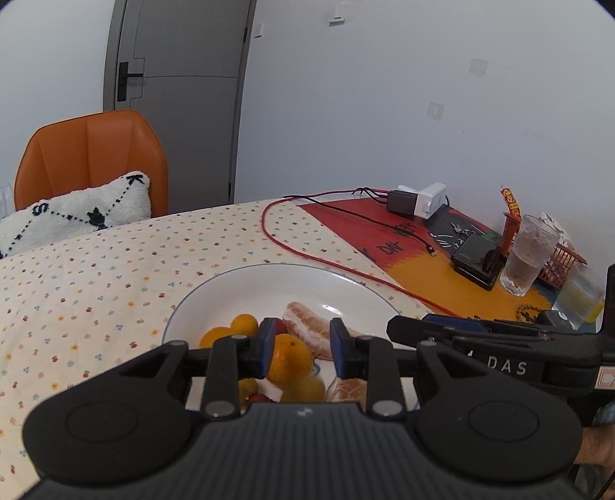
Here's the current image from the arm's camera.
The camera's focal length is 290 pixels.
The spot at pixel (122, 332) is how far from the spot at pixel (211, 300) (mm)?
100 millimeters
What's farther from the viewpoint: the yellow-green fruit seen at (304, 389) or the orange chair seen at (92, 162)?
The orange chair
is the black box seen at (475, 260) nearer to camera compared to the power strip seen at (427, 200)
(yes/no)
Yes
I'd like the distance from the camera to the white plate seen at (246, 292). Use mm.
275 millimeters
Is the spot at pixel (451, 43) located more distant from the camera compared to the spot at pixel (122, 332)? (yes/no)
Yes
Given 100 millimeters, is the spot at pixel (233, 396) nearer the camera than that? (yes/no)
Yes
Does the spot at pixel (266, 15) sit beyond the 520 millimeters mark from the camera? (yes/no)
Yes
